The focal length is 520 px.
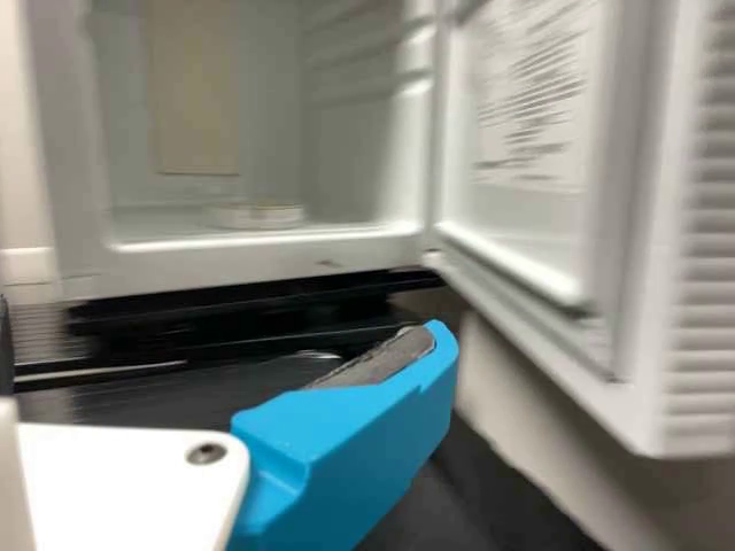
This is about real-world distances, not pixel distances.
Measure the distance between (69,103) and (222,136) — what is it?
0.314 m

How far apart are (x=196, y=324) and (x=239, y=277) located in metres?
0.046

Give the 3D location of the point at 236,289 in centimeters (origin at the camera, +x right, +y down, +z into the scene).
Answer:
(-10.1, 1.2, 39.7)

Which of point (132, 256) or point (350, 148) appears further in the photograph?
point (350, 148)

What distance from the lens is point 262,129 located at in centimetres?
64.2

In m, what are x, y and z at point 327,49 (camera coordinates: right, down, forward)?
(-0.047, -0.270, 0.625)

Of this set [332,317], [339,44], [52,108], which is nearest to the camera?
[52,108]

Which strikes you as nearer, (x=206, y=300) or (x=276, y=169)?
(x=206, y=300)

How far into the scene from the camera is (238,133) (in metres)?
0.632

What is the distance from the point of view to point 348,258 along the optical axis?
43.5 centimetres

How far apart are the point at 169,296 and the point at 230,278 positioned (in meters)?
0.044

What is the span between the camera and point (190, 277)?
374mm

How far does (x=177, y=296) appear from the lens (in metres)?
0.378

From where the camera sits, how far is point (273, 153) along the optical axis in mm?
653

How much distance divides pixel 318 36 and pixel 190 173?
22.8cm

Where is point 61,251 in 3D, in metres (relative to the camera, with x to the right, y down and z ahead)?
(-0.196, -0.015, 0.334)

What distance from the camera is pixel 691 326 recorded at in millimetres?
185

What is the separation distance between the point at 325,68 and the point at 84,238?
0.397 metres

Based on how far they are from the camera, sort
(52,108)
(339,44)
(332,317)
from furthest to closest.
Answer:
(339,44) > (332,317) > (52,108)

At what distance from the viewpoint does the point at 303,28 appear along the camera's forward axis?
633mm

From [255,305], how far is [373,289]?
0.354ft

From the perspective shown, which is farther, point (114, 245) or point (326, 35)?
point (326, 35)

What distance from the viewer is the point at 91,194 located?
335 millimetres
